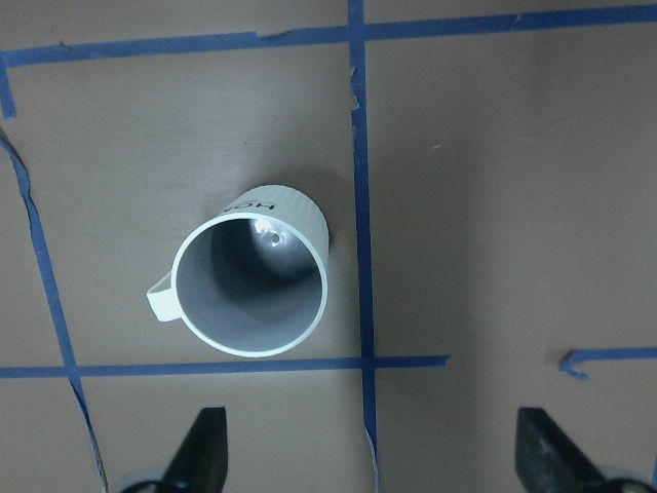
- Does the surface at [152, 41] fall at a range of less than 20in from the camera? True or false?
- True
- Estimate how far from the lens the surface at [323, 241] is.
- 12in
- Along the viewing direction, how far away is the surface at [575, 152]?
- 13in
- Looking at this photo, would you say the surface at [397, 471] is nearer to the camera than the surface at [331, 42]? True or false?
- False
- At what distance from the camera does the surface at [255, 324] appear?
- 12in
